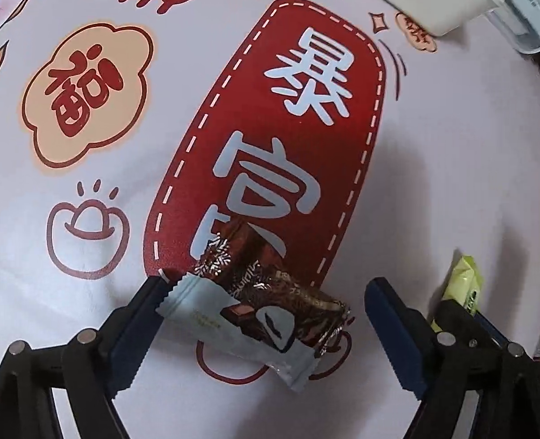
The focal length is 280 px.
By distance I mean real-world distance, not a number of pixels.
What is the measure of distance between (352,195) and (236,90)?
84 millimetres

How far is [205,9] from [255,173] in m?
0.110

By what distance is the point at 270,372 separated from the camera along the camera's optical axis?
0.421 feet

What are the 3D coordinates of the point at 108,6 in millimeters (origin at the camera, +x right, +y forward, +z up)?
(-101, 112, 133)

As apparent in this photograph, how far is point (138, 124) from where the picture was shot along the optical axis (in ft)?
0.386

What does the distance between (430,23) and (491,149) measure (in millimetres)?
132

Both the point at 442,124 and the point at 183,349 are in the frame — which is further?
the point at 442,124

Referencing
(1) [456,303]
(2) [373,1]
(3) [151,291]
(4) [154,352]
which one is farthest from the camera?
(2) [373,1]

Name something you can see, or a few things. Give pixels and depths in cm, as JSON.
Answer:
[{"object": "brown snack", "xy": [252, 302], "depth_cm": 10.9}]

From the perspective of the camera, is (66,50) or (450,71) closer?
(66,50)

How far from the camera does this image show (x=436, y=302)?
163 millimetres

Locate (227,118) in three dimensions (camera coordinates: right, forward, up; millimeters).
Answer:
(-21, 130, 50)

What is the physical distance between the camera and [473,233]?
0.179m

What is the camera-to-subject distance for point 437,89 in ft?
0.586

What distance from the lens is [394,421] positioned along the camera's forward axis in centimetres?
15.0

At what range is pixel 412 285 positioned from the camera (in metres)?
0.156

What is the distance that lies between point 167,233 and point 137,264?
0.020m

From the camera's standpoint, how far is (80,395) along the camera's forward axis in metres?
0.043
